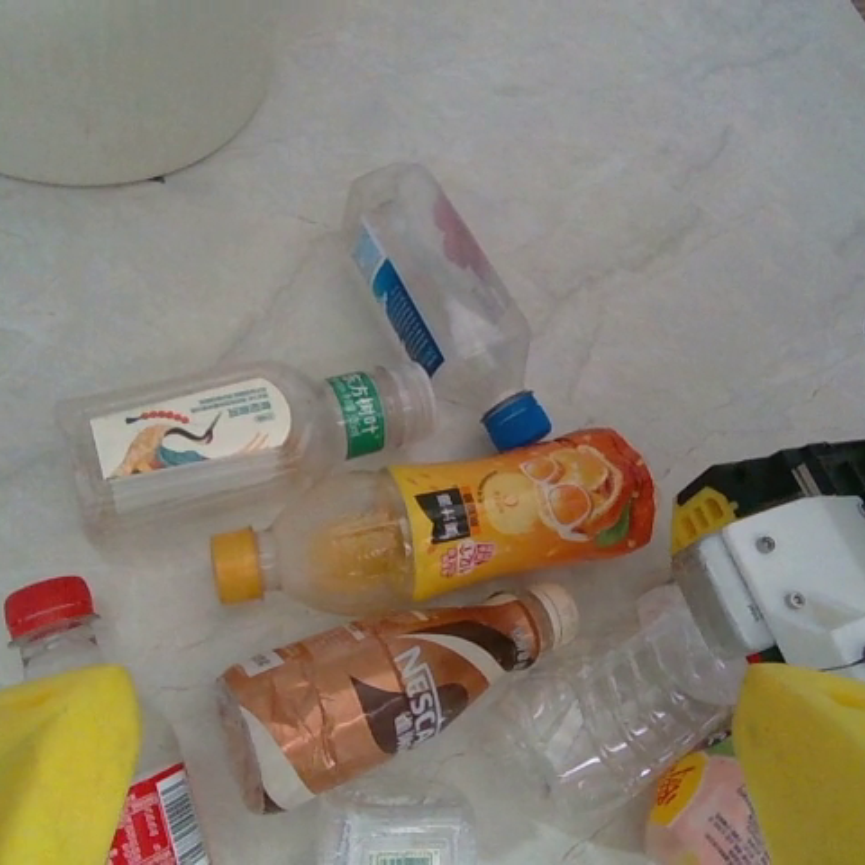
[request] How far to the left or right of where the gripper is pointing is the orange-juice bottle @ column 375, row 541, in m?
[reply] My estimate is 0.024 meters to the left.
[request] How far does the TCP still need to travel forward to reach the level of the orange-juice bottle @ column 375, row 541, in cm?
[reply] Roughly 18.2 centimeters ahead of the tips.
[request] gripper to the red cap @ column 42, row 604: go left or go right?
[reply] Easy: left.
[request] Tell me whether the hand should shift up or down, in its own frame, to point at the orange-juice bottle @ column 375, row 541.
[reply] It's down in the gripper's frame.
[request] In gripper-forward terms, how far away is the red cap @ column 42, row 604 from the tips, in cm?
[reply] I'd say 14.0 centimeters.
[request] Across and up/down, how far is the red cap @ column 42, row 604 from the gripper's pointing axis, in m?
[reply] Move 0.146 meters to the left and 0.100 meters down.
